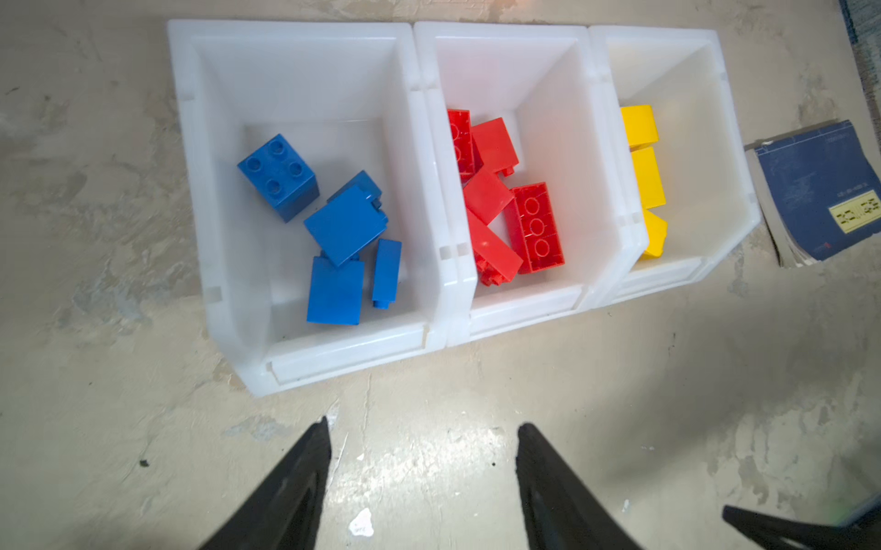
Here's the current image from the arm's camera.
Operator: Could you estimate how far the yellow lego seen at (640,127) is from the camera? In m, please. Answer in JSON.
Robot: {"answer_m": 0.267}
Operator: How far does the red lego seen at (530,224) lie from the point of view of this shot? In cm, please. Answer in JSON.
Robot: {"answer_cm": 24.3}
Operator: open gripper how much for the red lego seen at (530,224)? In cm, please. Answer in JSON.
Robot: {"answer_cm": 3.9}
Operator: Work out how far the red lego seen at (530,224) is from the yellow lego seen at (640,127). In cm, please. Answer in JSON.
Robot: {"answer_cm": 13.5}
